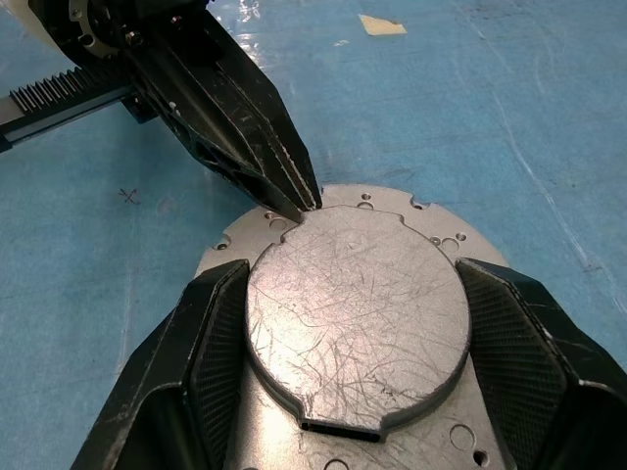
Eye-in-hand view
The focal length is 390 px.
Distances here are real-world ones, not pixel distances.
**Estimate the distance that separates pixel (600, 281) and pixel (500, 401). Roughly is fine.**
10 cm

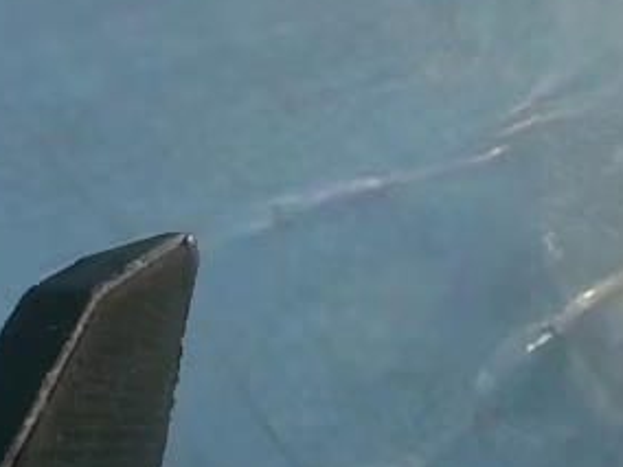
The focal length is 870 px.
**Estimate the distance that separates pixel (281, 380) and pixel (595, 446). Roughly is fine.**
7 cm

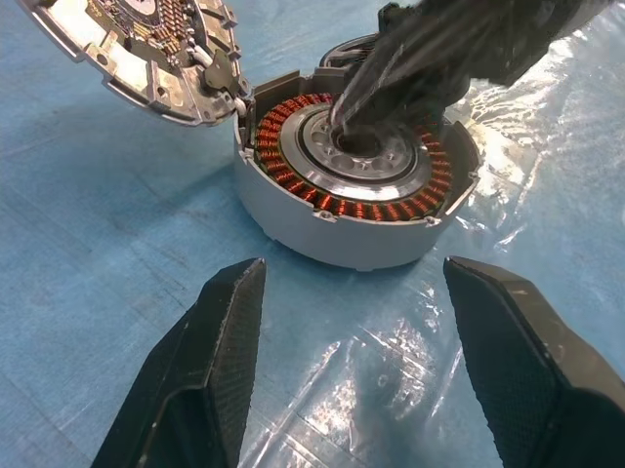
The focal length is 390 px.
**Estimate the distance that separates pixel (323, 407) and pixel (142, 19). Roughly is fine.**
13 cm

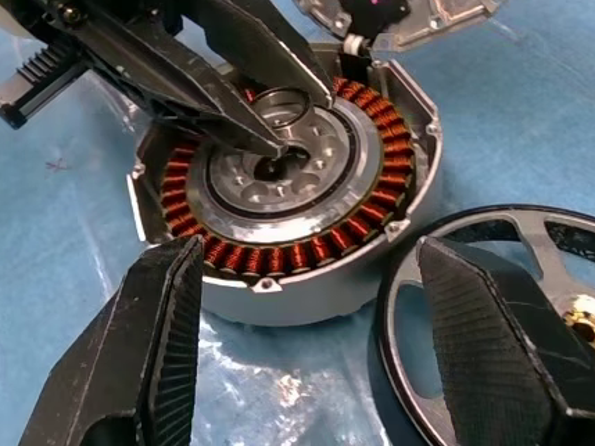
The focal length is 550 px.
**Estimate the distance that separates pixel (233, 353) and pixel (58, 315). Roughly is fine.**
6 cm

